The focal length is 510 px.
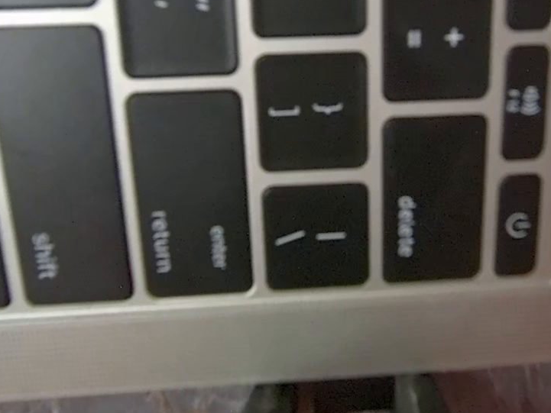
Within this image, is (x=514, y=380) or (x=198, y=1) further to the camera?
(x=514, y=380)

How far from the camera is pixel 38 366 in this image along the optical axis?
9.5cm

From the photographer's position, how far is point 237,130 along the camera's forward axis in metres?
0.078

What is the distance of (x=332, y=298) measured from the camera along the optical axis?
8.8cm

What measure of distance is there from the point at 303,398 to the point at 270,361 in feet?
0.056

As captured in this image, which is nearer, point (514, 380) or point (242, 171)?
point (242, 171)

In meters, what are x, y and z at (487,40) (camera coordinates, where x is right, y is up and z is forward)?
(0.032, 0.023, 0.071)

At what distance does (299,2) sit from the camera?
70 mm

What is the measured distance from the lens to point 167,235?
0.085 metres

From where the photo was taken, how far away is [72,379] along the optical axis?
9.6 cm

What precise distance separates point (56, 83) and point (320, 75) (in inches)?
1.50

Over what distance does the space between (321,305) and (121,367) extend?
0.034 meters

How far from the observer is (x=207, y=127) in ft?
0.256

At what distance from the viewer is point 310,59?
7.3cm

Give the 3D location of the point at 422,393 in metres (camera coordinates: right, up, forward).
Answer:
(0.025, -0.028, 0.089)

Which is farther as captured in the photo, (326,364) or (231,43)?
(326,364)

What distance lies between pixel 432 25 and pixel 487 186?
2.6 cm

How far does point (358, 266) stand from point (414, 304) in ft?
0.039

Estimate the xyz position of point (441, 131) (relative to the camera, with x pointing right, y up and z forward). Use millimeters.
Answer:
(26, 11, 77)

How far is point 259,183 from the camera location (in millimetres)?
81

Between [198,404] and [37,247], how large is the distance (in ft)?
0.136
